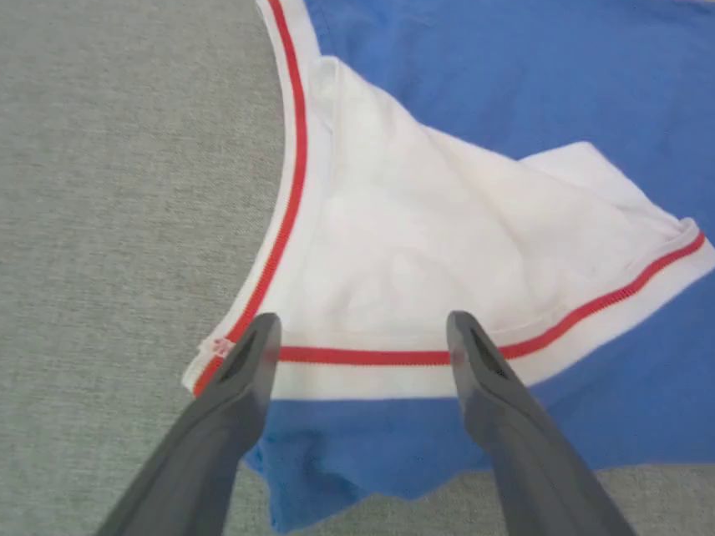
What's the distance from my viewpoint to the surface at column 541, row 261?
13.9 cm.
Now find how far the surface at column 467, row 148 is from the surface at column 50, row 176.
15.7 cm.
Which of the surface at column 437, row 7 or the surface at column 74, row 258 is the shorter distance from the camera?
The surface at column 74, row 258.
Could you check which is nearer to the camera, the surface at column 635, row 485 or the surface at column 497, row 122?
The surface at column 635, row 485.
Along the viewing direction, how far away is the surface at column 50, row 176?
16.0 cm.
